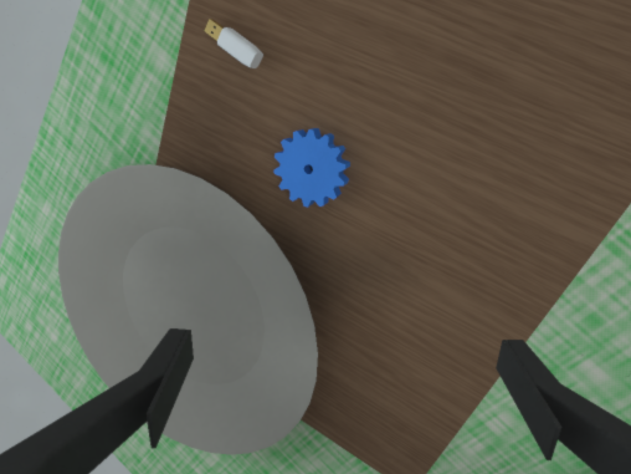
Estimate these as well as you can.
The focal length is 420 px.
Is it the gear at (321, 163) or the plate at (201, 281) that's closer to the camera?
Checking the gear at (321, 163) against the plate at (201, 281), the one with less depth is the gear.

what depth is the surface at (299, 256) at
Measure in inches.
The depth of the surface at (299, 256) is 11.5 inches.

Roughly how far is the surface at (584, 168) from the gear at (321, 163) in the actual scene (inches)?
Taking depth into account, the surface at (584, 168) and the gear at (321, 163) are 5.4 inches apart.

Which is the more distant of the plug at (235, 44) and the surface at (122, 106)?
When the plug at (235, 44) and the surface at (122, 106) are compared by camera distance, the farther is the surface at (122, 106).

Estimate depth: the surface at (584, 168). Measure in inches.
The surface at (584, 168) appears at a camera distance of 8.2 inches.

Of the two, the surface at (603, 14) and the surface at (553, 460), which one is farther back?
Of the surface at (603, 14) and the surface at (553, 460), the one with the larger depth is the surface at (553, 460).

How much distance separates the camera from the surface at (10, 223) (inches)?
From the lens, the surface at (10, 223) is about 16.1 inches away.

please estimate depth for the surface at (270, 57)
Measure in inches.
The distance from the camera to the surface at (270, 57) is 10.0 inches.

